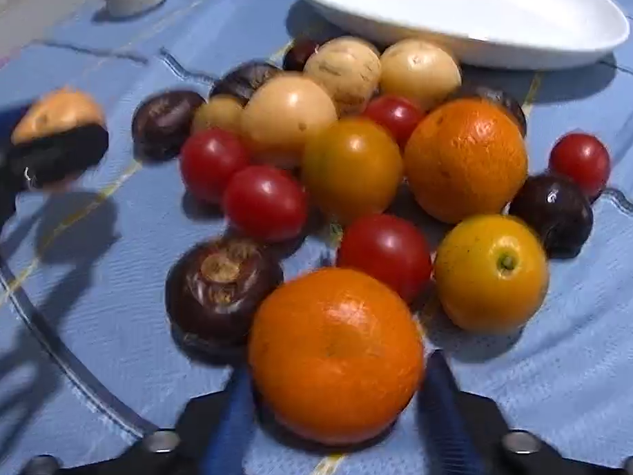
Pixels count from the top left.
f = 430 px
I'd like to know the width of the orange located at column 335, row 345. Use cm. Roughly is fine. 4 centimeters
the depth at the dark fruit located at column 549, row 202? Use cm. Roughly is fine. 14 centimeters
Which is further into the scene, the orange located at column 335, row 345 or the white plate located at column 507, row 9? the white plate
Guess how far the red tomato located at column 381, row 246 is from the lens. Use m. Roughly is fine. 0.13 meters
